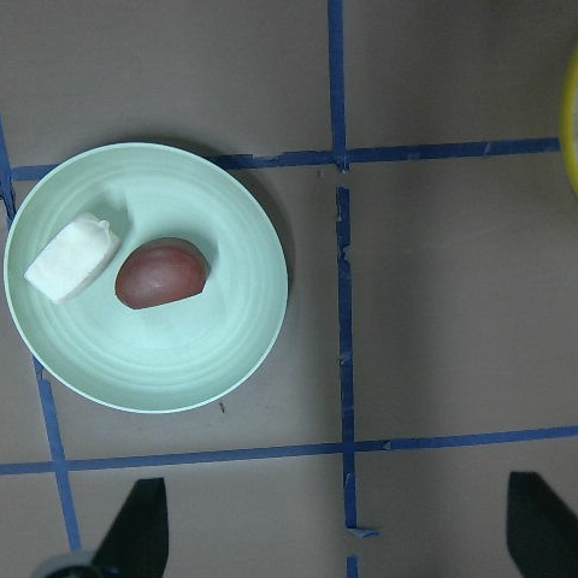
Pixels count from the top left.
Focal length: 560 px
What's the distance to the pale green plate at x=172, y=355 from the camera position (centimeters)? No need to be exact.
44
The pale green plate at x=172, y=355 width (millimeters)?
199
